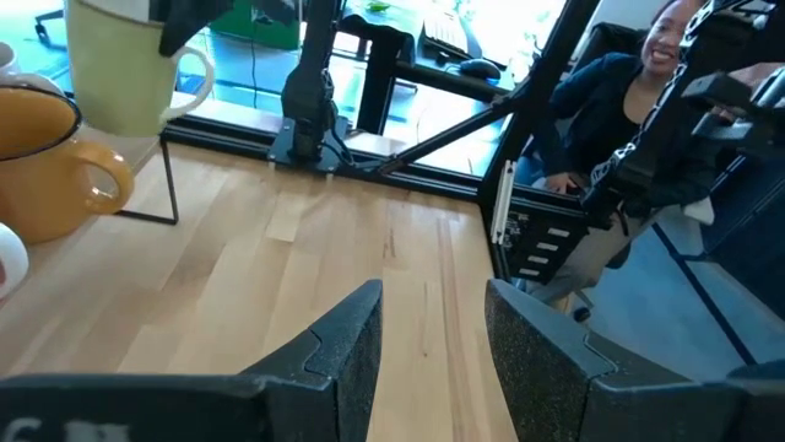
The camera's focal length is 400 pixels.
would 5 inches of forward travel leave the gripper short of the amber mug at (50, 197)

Yes

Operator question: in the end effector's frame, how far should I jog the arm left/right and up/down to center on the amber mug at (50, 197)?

30.0 centimetres to the left, 3.5 centimetres down

